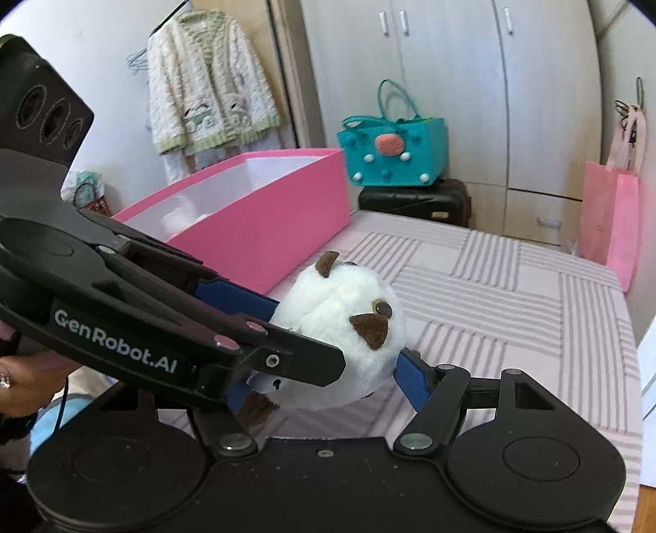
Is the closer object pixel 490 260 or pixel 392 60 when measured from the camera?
pixel 490 260

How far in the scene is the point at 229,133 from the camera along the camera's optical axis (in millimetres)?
1113

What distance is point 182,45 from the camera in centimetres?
83.6

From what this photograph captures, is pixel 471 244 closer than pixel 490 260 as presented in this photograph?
No

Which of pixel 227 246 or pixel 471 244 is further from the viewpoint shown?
pixel 471 244

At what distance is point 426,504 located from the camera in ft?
0.127

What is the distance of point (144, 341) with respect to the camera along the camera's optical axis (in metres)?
0.063

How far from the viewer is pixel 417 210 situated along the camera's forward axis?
0.896 meters

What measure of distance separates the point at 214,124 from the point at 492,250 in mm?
1135

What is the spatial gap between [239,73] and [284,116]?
31.0 centimetres

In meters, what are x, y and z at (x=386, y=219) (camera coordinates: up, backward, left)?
(0.097, -0.439, -0.092)

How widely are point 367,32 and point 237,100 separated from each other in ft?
2.026

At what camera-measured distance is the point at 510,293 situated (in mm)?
272

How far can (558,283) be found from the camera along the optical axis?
0.881 ft

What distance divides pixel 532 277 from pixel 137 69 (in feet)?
5.753

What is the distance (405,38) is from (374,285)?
105.9 centimetres

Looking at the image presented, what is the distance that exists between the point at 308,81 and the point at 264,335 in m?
1.430

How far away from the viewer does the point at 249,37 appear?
41.22 inches

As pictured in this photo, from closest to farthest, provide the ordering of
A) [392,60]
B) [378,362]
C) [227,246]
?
1. [378,362]
2. [227,246]
3. [392,60]

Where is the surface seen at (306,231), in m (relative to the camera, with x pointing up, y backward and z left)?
(0.064, -0.363, 0.021)

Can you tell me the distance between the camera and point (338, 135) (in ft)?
2.951

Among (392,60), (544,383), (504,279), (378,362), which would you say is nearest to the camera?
(378,362)

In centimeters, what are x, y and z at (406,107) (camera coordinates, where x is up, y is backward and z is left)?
(62.2, -91.5, -29.0)
